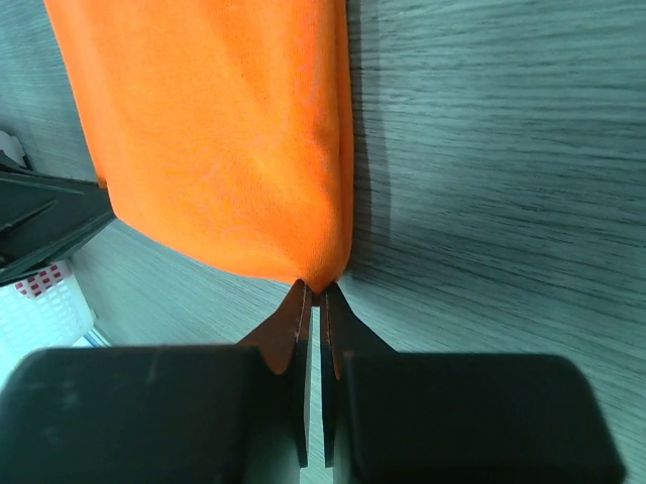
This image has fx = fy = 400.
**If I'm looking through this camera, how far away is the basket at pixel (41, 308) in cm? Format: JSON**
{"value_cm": 48.0}

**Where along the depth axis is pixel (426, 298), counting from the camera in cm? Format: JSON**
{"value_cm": 12.9}

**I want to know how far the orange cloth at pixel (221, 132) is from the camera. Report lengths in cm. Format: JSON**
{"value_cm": 15.3}

